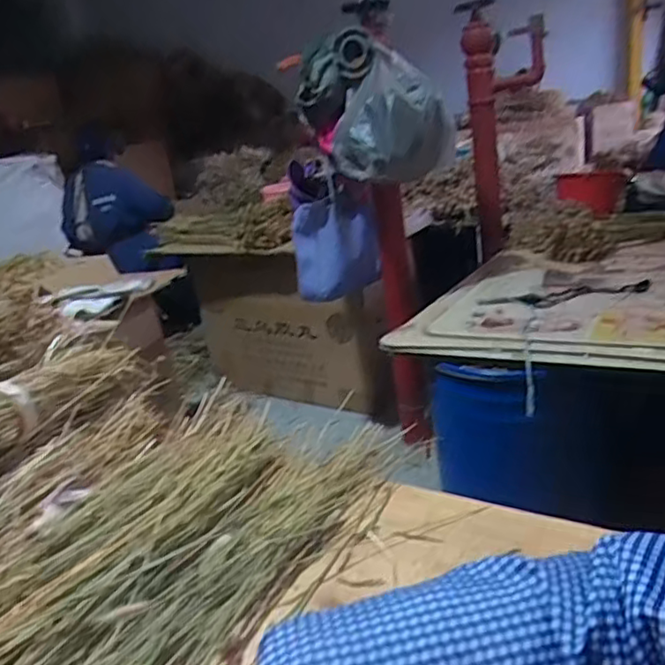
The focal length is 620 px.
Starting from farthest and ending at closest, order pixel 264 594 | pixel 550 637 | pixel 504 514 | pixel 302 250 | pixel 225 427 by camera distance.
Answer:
pixel 302 250 > pixel 225 427 > pixel 504 514 > pixel 264 594 > pixel 550 637

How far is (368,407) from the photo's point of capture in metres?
2.11

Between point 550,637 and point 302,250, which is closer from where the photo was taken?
point 550,637

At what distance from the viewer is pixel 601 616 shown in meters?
0.33

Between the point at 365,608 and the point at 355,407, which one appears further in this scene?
the point at 355,407

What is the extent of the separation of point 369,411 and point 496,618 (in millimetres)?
1781

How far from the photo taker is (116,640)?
19.55 inches

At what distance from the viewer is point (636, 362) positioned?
1.03 meters

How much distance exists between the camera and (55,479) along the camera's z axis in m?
0.70

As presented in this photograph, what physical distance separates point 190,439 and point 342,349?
1.26 meters

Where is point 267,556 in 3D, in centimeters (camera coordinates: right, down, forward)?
(-6.0, 20.7, 57.4)

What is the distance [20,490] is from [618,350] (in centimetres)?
92.9

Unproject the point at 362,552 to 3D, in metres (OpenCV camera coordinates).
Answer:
(0.029, 0.212, 0.601)

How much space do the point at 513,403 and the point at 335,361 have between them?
987 millimetres

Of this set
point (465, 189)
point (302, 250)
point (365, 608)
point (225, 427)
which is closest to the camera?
point (365, 608)

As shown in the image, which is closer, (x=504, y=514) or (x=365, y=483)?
(x=504, y=514)

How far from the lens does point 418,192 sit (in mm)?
2461

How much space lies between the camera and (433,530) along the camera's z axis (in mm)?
621

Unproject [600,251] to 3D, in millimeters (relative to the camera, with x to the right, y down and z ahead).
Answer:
(713, -215, 1660)

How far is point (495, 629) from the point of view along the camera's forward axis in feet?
1.09

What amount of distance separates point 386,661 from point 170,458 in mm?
465

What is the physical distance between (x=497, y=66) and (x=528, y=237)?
1.629 feet

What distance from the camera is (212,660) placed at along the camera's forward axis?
497 millimetres
